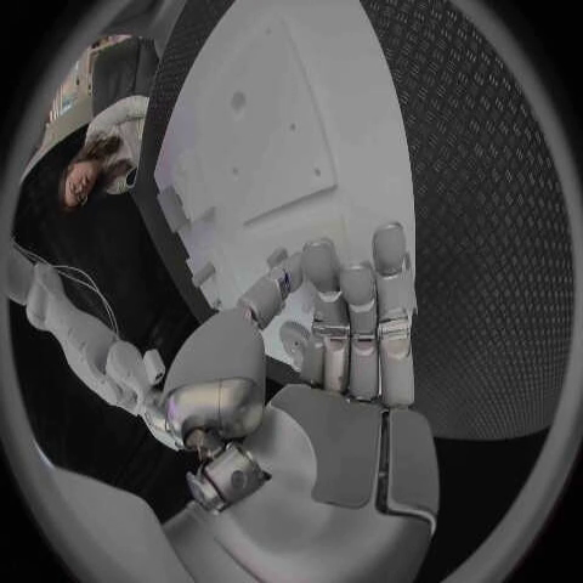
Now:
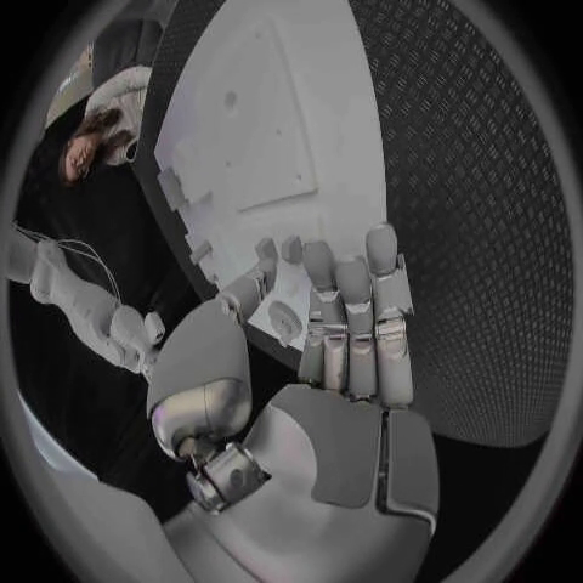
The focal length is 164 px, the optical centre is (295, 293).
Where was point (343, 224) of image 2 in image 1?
[366, 220]
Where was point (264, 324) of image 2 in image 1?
[275, 347]
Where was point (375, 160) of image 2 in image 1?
[397, 148]
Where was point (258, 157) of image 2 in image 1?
[269, 157]
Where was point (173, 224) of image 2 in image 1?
[173, 248]
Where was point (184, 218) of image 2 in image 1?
[184, 240]
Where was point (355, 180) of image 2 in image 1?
[377, 170]
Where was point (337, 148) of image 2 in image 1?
[356, 139]
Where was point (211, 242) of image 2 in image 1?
[215, 263]
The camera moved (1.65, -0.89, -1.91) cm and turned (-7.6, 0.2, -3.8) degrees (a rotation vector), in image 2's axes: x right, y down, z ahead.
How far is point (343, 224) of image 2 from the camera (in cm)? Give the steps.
In image 1: (366, 220)
Lens distortion: too large to triangulate
Depth by eye ≈ 12.0 cm
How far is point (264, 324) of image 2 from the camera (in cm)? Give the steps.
In image 1: (275, 347)
Lens distortion: too large to triangulate
Depth by eye ≈ 33.3 cm
